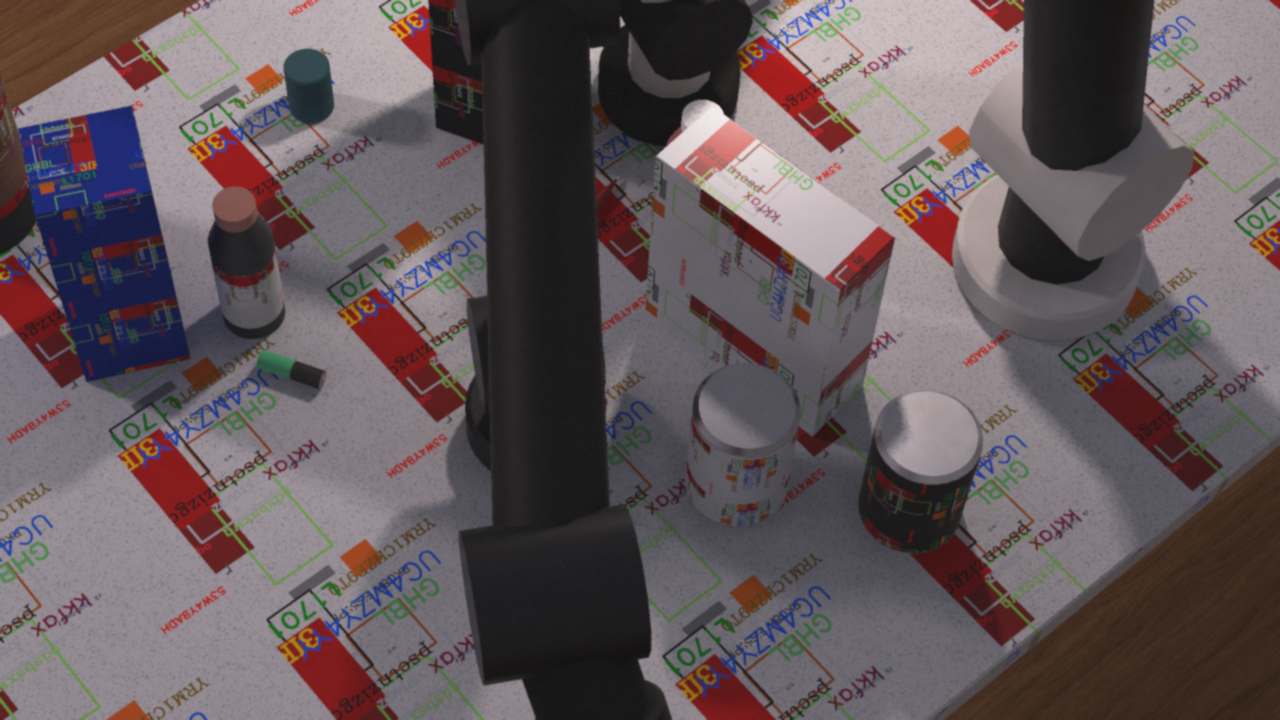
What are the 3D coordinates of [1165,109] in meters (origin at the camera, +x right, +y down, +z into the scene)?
(0.419, -0.200, 1.944)

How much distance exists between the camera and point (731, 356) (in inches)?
70.07

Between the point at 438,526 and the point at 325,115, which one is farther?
the point at 325,115

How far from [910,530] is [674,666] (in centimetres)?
18.9

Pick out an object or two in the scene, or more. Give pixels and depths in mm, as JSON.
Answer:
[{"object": "battery", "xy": [291, 369], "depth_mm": 1774}]

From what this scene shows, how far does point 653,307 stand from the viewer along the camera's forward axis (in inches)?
71.47

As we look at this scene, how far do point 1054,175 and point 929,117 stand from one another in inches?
10.06

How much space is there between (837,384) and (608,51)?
1.152ft

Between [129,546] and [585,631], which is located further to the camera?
[129,546]

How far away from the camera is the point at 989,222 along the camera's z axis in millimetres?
1838

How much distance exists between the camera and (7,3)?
2852 millimetres

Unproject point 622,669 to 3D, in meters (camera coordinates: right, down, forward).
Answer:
(-0.009, 0.154, 1.209)

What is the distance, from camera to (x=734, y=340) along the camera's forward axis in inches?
69.29

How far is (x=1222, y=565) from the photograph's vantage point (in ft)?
8.26

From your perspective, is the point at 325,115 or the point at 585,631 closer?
the point at 585,631

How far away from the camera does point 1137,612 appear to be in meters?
2.49

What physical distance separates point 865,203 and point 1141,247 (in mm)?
213

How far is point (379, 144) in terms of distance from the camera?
190.0 cm
